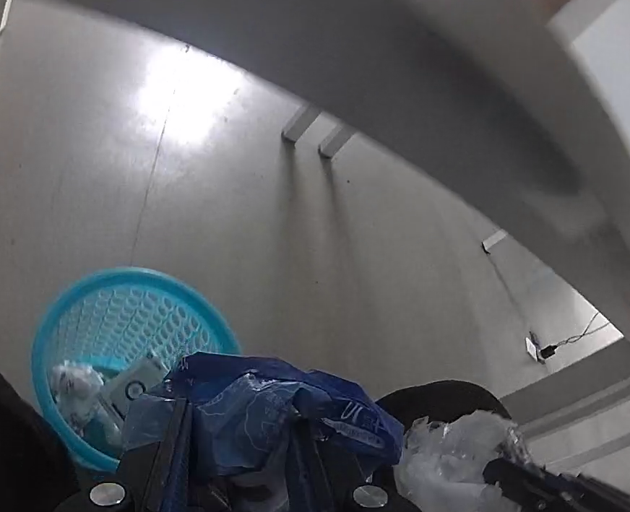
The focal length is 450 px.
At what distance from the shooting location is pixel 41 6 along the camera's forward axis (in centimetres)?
111.2

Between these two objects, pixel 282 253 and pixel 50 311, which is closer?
pixel 50 311

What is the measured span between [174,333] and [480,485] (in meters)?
0.50

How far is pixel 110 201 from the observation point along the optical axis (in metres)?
0.88

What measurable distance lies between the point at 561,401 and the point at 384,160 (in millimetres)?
1475

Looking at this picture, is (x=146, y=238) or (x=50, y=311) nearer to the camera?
(x=50, y=311)

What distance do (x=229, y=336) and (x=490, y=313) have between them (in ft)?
4.80

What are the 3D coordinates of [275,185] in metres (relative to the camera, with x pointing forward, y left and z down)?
(1.270, 0.110, -0.205)

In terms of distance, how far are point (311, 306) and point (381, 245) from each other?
18.13 inches

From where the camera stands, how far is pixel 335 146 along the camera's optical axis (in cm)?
151.3

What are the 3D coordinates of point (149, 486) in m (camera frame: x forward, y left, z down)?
(0.079, 0.033, 0.048)

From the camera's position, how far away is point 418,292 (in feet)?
4.76

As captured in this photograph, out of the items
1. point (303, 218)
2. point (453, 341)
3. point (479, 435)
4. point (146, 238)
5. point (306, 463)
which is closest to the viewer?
point (306, 463)

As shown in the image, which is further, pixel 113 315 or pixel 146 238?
pixel 146 238

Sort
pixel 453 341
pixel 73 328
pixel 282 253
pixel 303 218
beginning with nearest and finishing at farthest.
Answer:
1. pixel 73 328
2. pixel 282 253
3. pixel 303 218
4. pixel 453 341

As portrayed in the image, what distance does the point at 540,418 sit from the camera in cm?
53.5

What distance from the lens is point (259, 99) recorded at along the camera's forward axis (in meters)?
1.51

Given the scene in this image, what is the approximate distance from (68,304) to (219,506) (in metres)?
0.44

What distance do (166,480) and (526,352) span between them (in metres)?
2.06

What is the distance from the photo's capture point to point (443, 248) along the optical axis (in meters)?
1.77

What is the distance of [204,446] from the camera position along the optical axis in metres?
0.10

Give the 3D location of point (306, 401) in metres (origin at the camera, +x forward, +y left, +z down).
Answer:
(0.113, 0.002, 0.038)

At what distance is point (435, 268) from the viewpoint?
5.327ft
